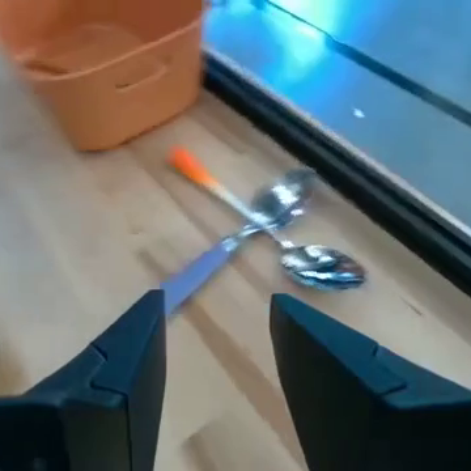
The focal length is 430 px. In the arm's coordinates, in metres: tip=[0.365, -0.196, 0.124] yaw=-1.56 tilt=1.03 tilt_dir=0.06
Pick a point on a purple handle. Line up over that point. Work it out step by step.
Purple handle: at (187, 280)
Where the gripper would land: (232, 436)
Gap right in the image ≈ -0.021 m
Gap up in the image ≈ 0.088 m
Image right, in the arm's axes = (cos(yaw), sin(yaw)) = (cos(-1.56), sin(-1.56)) = (0.011, -1.000)
Image up, in the arm's axes = (-sin(yaw), cos(yaw)) = (1.000, 0.011)
Move = gap right × image right + gap up × image up = -0.021 × (0.011, -1.000) + 0.088 × (1.000, 0.011) = (0.088, 0.022) m
New position = tip + move = (0.365, -0.196) + (0.088, 0.022) = (0.453, -0.174) m
Distance to move = √(0.088² + 0.022²) = 0.091 m
Already lined up (within 0.02 m)? 0.091 ≥ 0.02, so no
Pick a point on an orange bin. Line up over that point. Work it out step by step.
Orange bin: at (104, 79)
Where the gripper would land: (232, 436)
Gap right in the image ≈ -0.071 m
Gap up in the image ≈ 0.202 m
Image right, in the arm's axes = (cos(yaw), sin(yaw)) = (cos(-1.56), sin(-1.56)) = (0.011, -1.000)
Image up, in the arm's axes = (-sin(yaw), cos(yaw)) = (1.000, 0.011)
Move = gap right × image right + gap up × image up = -0.071 × (0.011, -1.000) + 0.202 × (1.000, 0.011) = (0.201, 0.073) m
New position = tip + move = (0.365, -0.196) + (0.201, 0.073) = (0.566, -0.123) m
Distance to move = √(0.201² + 0.073²) = 0.214 m
Already lined up (within 0.02 m)? 0.214 ≥ 0.02, so no
